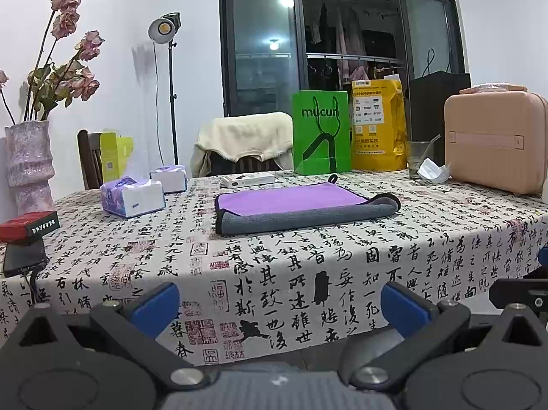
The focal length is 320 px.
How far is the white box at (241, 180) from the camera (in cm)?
87.1
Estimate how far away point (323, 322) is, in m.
0.367
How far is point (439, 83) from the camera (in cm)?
80.2
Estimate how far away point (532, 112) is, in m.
0.482
